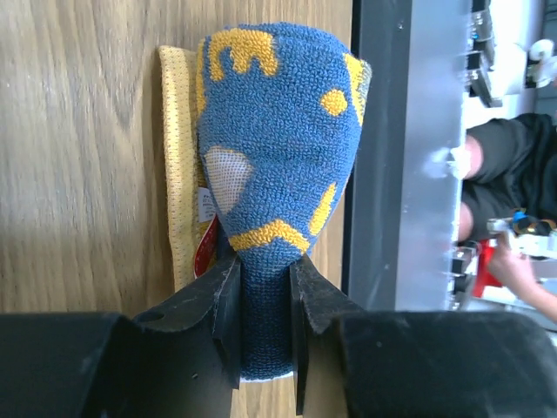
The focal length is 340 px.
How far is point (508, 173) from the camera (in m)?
0.967
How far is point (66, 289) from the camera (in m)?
0.107
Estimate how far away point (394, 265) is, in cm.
38.8
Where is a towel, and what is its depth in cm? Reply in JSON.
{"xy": [281, 87], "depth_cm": 11.3}
